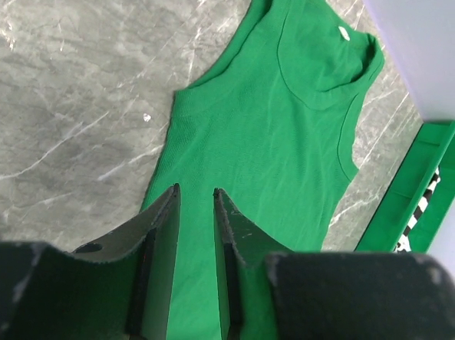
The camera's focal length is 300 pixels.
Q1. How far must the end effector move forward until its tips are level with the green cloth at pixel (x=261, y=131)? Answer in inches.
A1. 7 inches

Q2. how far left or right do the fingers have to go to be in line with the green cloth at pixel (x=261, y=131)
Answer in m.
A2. right 0.06 metres

